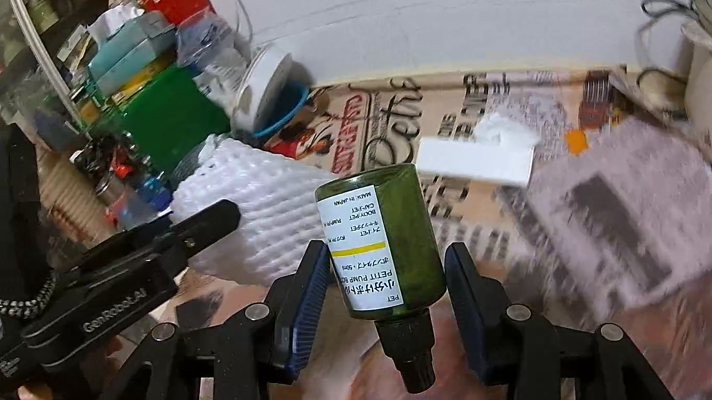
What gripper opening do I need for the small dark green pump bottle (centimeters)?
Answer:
3.6
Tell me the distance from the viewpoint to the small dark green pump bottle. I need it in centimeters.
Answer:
10.1
